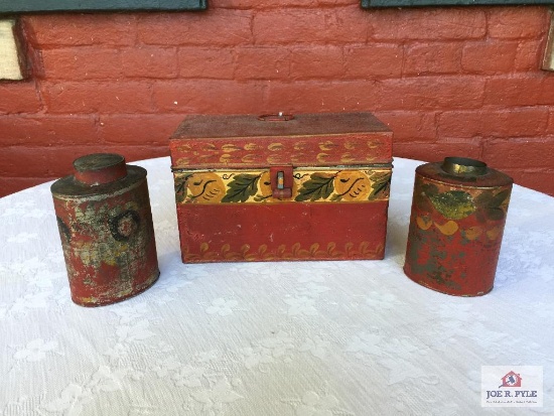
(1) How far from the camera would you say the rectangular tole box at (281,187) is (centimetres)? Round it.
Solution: 74 centimeters
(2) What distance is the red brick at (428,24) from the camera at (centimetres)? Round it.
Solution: 109 centimeters
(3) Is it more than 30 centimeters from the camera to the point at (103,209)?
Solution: yes
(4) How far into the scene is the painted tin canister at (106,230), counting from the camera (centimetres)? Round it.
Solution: 67 centimeters
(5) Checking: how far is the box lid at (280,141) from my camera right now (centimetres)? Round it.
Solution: 73 centimeters
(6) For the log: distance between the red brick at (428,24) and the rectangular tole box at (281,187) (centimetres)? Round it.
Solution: 51 centimeters
